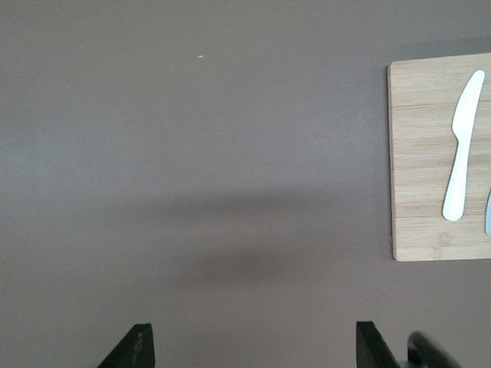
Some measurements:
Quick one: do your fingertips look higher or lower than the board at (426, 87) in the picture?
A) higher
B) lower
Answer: B)
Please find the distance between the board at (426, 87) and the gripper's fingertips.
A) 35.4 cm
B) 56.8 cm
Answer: A)
